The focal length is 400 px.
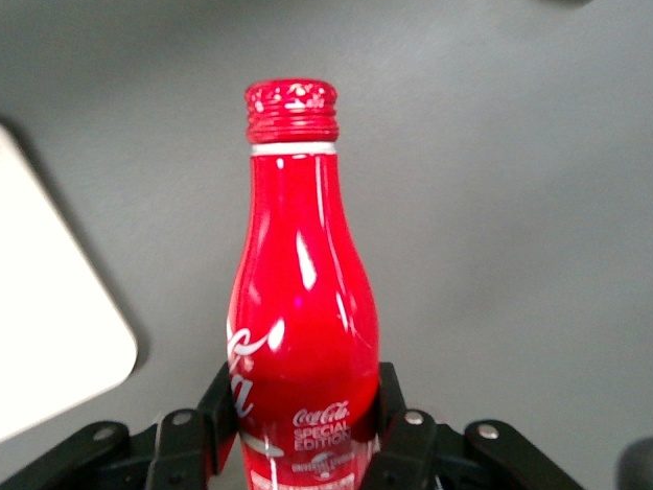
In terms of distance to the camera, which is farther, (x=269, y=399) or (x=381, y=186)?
(x=381, y=186)

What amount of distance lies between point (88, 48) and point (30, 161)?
0.111 metres

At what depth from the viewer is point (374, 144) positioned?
37.0cm

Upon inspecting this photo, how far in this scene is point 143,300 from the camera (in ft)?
1.244

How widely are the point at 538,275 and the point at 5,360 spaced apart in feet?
1.713

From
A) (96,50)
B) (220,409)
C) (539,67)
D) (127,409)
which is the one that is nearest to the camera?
(220,409)

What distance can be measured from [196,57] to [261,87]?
0.898 ft

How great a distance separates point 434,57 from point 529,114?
10.5cm

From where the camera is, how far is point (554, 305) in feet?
1.338

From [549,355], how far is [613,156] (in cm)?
21.0

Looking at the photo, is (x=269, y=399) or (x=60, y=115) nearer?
(x=269, y=399)

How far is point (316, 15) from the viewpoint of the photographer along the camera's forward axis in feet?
1.143

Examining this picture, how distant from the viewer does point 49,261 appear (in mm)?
365

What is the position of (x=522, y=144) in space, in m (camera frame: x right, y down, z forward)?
(0.186, -0.095, 0.379)

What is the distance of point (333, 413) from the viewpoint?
0.125 m

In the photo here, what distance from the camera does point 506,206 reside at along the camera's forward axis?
15.25 inches

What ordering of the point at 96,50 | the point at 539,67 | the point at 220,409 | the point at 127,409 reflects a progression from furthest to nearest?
the point at 127,409, the point at 539,67, the point at 96,50, the point at 220,409

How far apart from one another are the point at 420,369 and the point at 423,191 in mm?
179

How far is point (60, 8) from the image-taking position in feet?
1.103

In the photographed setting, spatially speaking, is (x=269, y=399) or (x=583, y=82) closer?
(x=269, y=399)

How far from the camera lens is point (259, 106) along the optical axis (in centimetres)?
11.9

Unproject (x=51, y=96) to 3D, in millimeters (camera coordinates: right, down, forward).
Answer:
(-239, -129, 347)

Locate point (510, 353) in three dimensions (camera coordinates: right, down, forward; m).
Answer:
(0.190, 0.112, 0.413)
